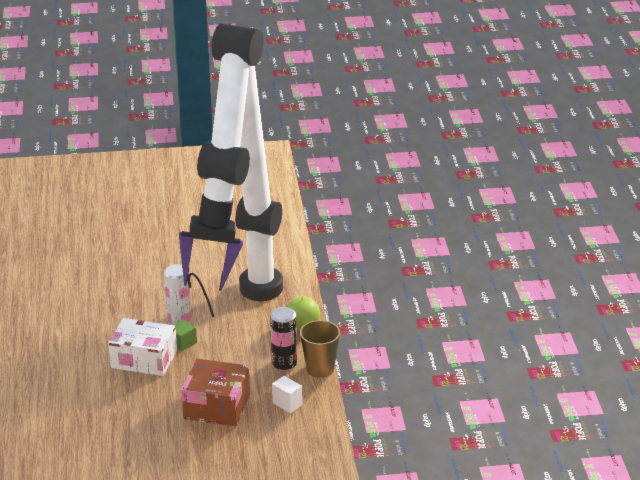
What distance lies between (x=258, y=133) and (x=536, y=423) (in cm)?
163.0

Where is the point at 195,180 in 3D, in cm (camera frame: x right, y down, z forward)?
(-30.9, -14.8, 401.8)

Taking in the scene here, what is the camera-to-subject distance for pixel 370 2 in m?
6.925

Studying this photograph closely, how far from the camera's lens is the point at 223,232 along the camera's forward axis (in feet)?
10.511

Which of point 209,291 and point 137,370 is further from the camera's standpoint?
point 209,291

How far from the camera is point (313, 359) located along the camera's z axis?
3.325m

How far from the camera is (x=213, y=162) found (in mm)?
3146

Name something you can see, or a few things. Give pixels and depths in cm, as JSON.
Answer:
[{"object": "can", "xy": [176, 295], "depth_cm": 345.5}]

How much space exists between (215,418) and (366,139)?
2.837 metres

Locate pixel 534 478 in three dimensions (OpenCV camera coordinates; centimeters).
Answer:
(58.2, 64.8, 439.3)

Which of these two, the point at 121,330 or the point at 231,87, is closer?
the point at 231,87

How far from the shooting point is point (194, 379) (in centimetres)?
323.2

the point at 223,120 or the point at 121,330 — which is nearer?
the point at 223,120

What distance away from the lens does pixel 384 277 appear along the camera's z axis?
204.66 inches

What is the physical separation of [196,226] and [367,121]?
292.1 centimetres

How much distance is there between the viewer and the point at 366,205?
5562 mm

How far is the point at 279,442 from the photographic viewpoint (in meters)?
3.185

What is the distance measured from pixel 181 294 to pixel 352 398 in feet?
4.378
